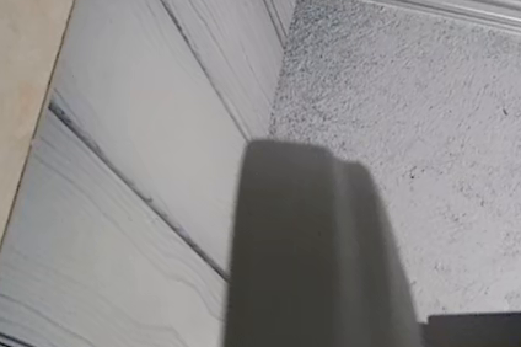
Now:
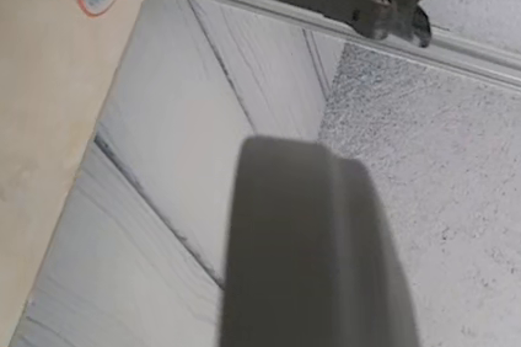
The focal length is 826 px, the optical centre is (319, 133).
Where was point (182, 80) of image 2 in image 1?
[134, 39]
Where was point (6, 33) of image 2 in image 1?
out of view
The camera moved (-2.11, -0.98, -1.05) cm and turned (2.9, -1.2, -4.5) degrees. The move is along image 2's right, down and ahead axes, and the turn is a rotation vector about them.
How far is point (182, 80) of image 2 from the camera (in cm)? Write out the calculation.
Match in image 1: (134, 39)
Lens distortion: small, but non-square pixels can throw off triangulation
Depth by eye ~ 91.6 cm
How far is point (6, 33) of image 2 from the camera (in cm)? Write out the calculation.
Match in image 1: out of view, so can't triangulate
Depth by eye ~ 56.3 cm
